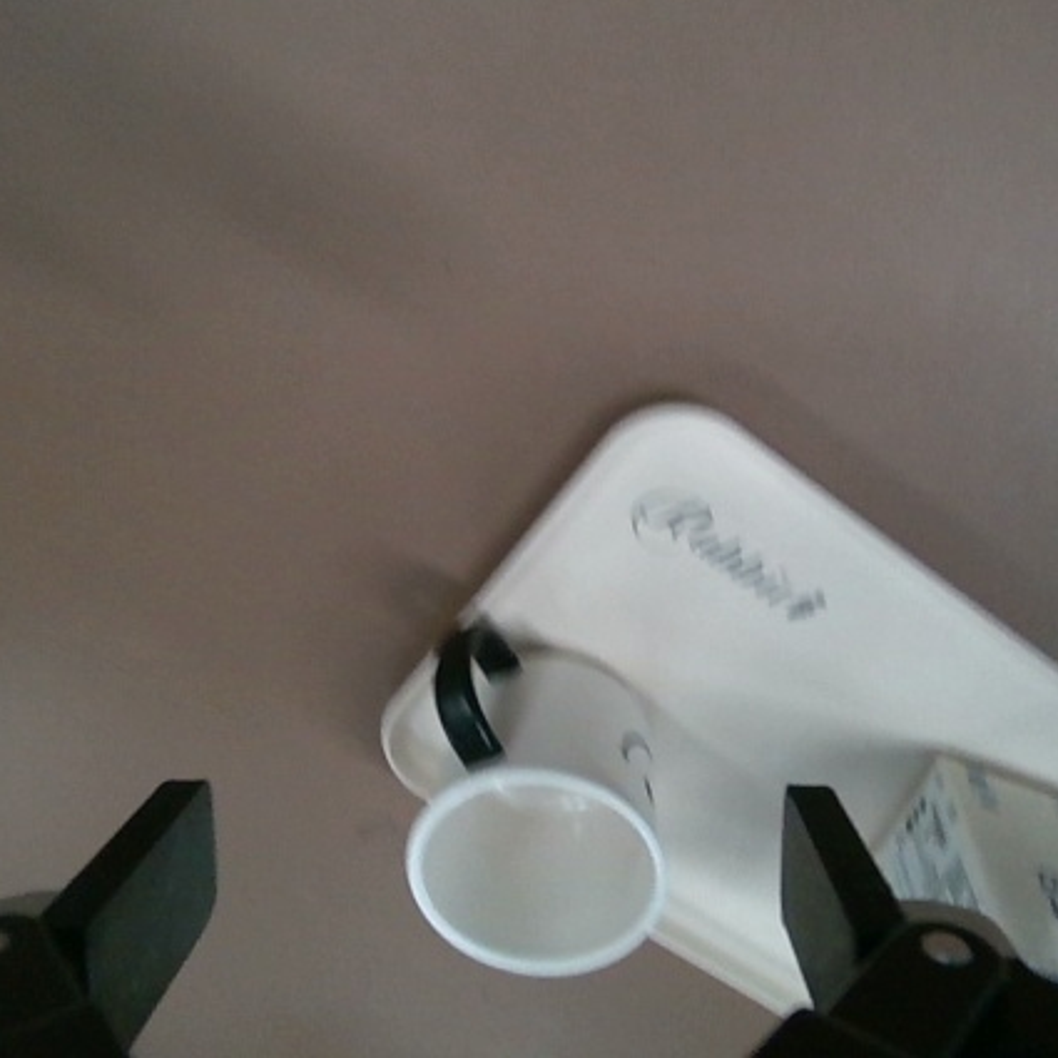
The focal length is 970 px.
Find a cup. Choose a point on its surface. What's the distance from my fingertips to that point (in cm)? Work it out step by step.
Where the fingertips would meet: at (497, 835), depth ≈ 16.4 cm
Cup: at (536, 870), depth ≈ 40.1 cm
Ahead = object depth - fingertip depth = 40.1 - 16.4 = 23.7 cm
Right of the fingertips ≈ 0.1 cm
Down from the fingertips ≈ 10.4 cm
Total distance = sqrt(ahead^2 + right^2 + down^2) = sqrt(23.7^2 + 0.1^2 + 10.4^2) = 25.9 cm
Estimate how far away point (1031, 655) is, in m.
0.392
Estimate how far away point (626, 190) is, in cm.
34.3
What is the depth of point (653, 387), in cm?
37.0
